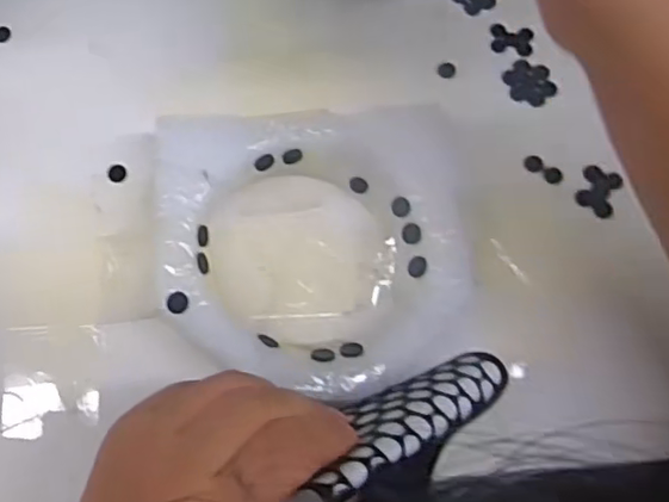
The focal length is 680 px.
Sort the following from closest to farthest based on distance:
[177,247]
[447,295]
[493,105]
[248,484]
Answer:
[248,484] < [177,247] < [447,295] < [493,105]

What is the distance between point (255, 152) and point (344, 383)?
0.11 metres

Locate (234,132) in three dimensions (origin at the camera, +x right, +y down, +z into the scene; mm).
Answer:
(-49, -58, 326)

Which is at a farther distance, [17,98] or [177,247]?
[17,98]

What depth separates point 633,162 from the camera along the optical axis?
316mm

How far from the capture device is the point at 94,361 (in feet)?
1.04

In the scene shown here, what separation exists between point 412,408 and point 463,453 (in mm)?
124

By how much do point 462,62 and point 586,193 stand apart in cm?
9.7

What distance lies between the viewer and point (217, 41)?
36.2 centimetres

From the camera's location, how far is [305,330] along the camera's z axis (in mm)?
348

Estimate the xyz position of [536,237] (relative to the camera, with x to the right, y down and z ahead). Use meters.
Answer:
(0.100, -0.009, 0.395)

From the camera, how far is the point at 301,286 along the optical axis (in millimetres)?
359

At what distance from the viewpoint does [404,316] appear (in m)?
0.34

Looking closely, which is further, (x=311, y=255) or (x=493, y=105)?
(x=493, y=105)

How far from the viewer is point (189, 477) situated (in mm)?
220

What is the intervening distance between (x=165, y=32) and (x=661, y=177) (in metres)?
0.24

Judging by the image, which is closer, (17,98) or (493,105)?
(17,98)

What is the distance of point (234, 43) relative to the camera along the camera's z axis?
364 millimetres

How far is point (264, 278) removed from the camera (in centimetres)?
35.2

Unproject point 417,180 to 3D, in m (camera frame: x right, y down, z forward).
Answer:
(0.037, -0.036, 0.350)

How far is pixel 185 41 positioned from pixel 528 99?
199mm

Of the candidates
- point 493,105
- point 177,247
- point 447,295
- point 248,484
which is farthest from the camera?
point 493,105

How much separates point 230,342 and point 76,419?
0.08 metres
